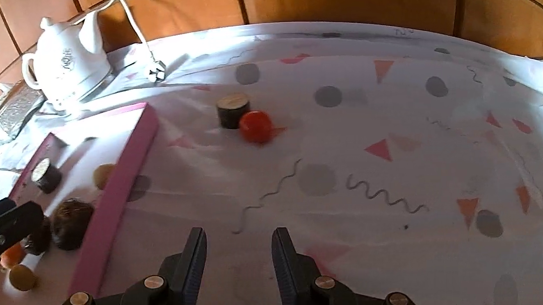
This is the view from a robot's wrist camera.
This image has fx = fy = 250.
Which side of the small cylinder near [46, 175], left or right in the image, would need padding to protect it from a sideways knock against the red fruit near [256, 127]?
right
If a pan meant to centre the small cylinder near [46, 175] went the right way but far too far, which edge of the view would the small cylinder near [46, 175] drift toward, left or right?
right
